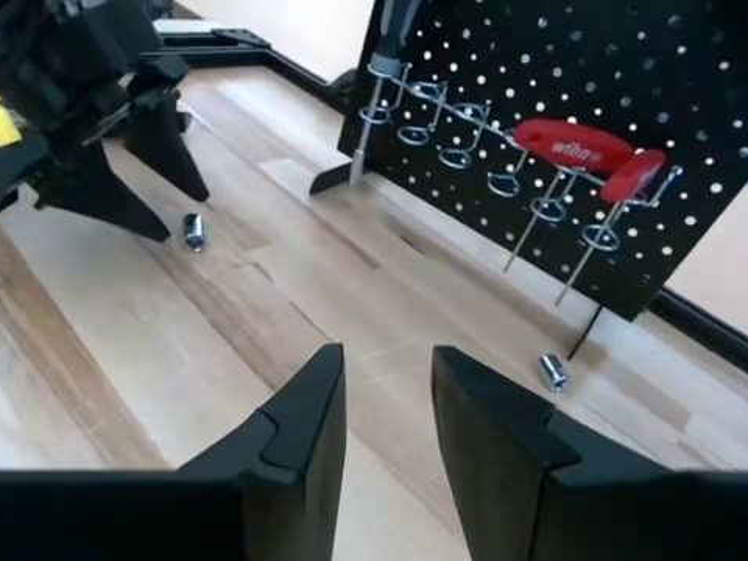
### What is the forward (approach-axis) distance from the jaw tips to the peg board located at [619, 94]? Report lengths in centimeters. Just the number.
26.6

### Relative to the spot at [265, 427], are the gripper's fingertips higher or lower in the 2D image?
higher

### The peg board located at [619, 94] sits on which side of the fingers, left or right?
right

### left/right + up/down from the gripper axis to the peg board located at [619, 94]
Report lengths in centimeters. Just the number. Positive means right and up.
[17.4, 5.5]

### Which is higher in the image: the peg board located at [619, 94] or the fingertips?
the peg board located at [619, 94]

